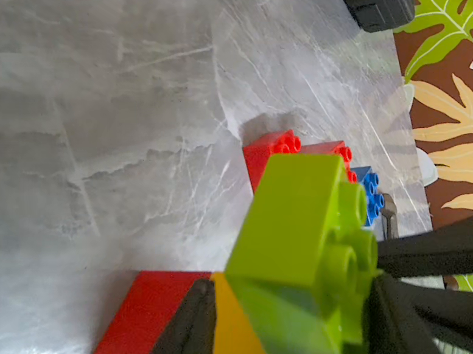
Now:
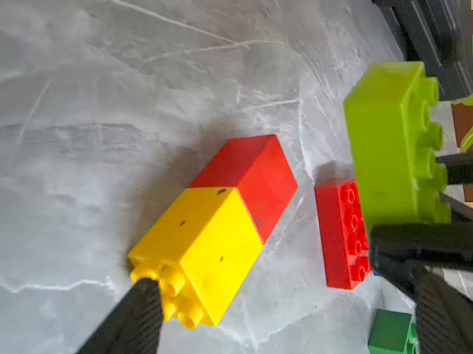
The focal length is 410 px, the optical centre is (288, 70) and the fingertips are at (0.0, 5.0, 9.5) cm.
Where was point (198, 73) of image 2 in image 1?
[45, 27]
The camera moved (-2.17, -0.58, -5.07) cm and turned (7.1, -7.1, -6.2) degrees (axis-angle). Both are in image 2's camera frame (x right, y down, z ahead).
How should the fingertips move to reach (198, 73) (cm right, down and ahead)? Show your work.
Match in image 1: (45, 27)
Lens distortion: small
Corrected for the turn = (45, 27) rotated by (-7.1, 7.1, 6.2) degrees = (114, 57)
Parallax in x = 114 - 198 = -84 px
Pixels from centre = 114 - 288 = -174 px
Depth = (focal length * move right - pixels from centre * move ahead) / parallax = (410 * (-2.17) - (-174) * (-5.07)) / (-84) = (-889.7 - 882.18) / (-84) = -1771.88 / (-84) = 21.1 cm
Right of the camera = (x - centre x) * depth / focal length = (198 - 288) * 21.1 / 410 = -4.6 cm
Down from the camera = (y - centre y) * depth / focal length = (73 - 70) * 21.1 / 410 = 0.2 cm
From the fingertips = (right, down, depth) - fingertips = (-4.6, 0.2, 21.1) - (0.0, 5.0, 9.5) = (-4.6, -4.8, 11.6) cm
If I closed now, would that point be between the fingertips? no
